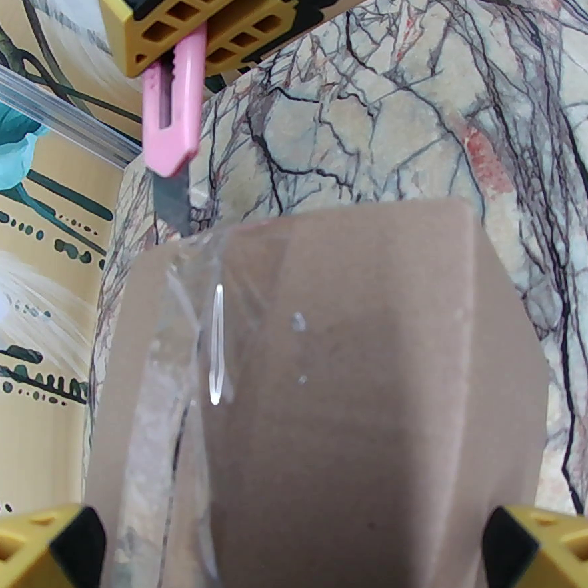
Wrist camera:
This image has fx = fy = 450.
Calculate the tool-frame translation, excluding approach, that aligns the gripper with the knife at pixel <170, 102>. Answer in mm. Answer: In gripper coordinates, pointing the fingers straight at the knife at pixel <170, 102> calls for a shift of 34 millimetres to the left and 86 millimetres up.
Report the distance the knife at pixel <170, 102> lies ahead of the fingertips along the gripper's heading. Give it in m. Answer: The knife at pixel <170, 102>: 0.099 metres.
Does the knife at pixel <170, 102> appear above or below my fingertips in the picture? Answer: The knife at pixel <170, 102> appears above the fingertips in the picture.
